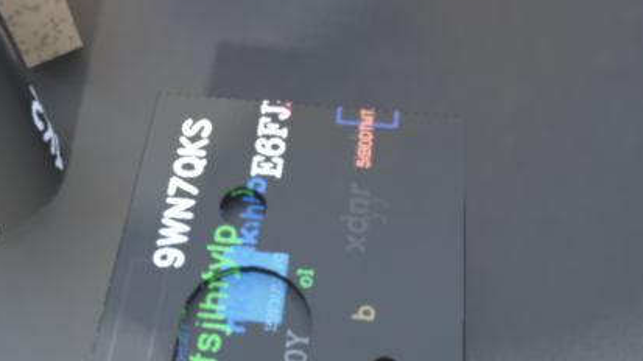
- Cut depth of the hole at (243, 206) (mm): 5
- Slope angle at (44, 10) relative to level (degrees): 90
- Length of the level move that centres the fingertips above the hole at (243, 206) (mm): 74
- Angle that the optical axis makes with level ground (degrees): 57
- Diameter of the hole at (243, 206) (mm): 12
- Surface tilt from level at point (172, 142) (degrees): 0
